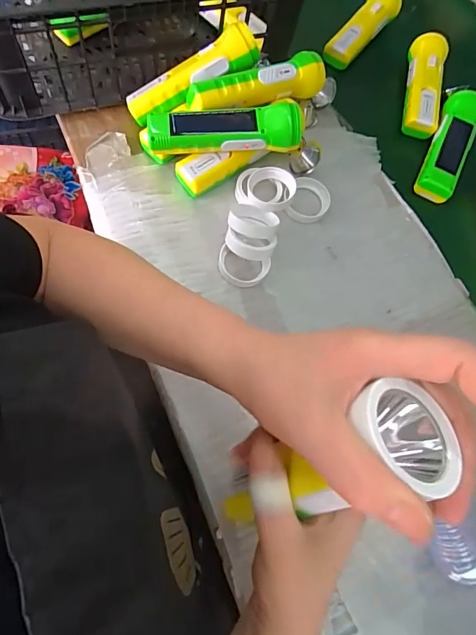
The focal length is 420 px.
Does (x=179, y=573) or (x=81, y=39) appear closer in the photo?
(x=179, y=573)

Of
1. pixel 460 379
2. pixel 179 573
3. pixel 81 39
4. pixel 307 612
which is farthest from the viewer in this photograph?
pixel 81 39

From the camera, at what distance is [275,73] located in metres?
0.43

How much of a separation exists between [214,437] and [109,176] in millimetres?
296

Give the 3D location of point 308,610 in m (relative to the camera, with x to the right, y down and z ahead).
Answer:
(0.038, 0.161, 0.267)

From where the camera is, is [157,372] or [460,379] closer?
[460,379]

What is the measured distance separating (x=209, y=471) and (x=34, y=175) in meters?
0.60

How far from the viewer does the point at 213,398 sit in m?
0.40

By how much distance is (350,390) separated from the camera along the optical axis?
0.691 ft

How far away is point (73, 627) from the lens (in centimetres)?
17.5

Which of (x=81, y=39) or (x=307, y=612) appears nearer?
(x=307, y=612)

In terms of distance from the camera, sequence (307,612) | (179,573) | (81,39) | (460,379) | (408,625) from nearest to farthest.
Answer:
1. (460,379)
2. (307,612)
3. (179,573)
4. (408,625)
5. (81,39)

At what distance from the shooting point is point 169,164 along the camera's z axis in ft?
1.51

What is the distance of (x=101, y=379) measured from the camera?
24.5cm

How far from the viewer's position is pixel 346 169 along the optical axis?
491 millimetres

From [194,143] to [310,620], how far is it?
1.281 feet

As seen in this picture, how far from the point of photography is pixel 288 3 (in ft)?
1.37

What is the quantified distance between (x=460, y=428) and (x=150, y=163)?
40.3cm

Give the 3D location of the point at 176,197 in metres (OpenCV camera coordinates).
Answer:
(-0.070, -0.136, 0.450)

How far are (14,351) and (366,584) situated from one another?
0.33m

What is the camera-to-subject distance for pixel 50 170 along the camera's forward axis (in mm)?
698

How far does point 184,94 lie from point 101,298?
0.946 feet

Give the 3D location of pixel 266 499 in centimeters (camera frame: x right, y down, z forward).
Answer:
(1.5, 9.5, 24.6)
